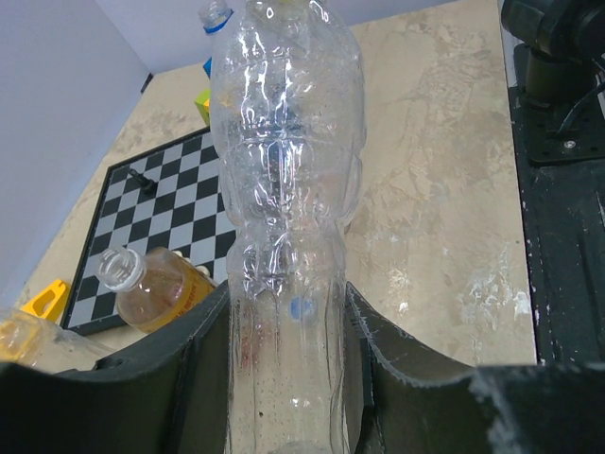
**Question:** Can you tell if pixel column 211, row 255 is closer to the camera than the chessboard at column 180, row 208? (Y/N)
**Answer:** Y

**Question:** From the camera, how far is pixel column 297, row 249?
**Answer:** 106 millimetres

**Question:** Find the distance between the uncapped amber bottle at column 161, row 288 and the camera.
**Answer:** 269 millimetres

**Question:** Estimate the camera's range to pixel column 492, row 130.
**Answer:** 427 millimetres

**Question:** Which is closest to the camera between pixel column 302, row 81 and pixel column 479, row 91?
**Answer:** pixel column 302, row 81

